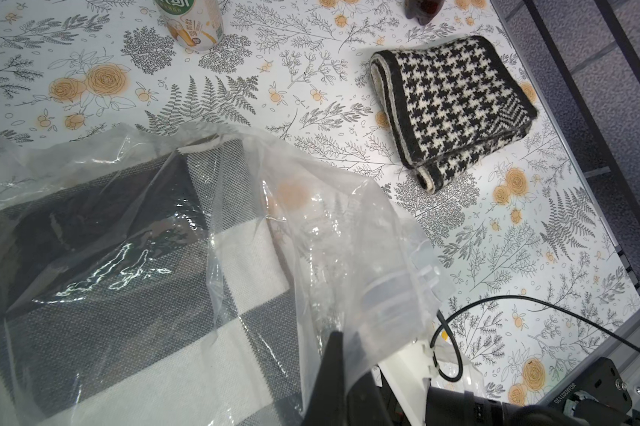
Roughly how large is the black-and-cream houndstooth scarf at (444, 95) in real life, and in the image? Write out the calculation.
Physical span: about 17.4 cm
Edges: (415, 49), (482, 156)
Span in the image = sqrt((482 - 415)^2 + (156 - 49)^2) = 126 px
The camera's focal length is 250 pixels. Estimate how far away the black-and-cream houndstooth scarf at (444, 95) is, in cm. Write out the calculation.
Depth = focal length * physical span / span in the image = 250 * 17.4 / 126 = 34.5 cm
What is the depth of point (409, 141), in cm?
33.3
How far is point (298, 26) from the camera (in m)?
0.38
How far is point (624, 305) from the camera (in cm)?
41.8
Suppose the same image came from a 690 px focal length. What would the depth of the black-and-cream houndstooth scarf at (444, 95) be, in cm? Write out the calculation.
Depth = focal length * physical span / span in the image = 690 * 17.4 / 126 = 95.3 cm
